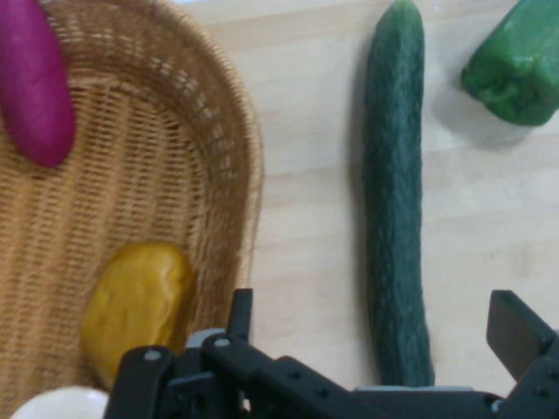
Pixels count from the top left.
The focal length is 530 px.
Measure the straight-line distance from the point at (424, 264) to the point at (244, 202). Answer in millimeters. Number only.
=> 139
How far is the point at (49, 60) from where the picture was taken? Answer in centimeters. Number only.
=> 33.0
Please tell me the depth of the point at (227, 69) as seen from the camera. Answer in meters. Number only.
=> 0.301
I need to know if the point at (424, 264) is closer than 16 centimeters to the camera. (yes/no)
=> no
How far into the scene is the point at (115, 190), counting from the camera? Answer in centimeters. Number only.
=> 36.8
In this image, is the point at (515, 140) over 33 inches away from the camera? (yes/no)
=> no
